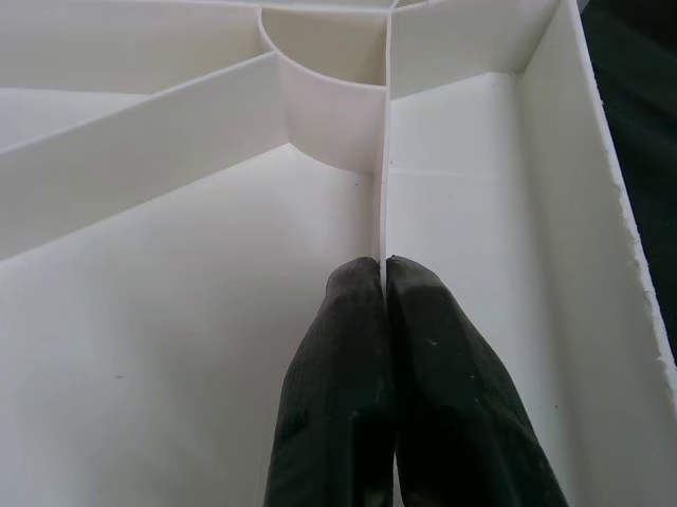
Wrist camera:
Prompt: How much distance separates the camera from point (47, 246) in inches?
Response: about 5.3 in

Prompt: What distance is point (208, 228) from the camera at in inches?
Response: about 5.5 in

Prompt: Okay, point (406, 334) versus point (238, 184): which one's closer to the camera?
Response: point (406, 334)

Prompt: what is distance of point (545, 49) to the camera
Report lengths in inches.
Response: about 5.6 in

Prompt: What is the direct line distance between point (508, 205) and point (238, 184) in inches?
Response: about 3.5 in

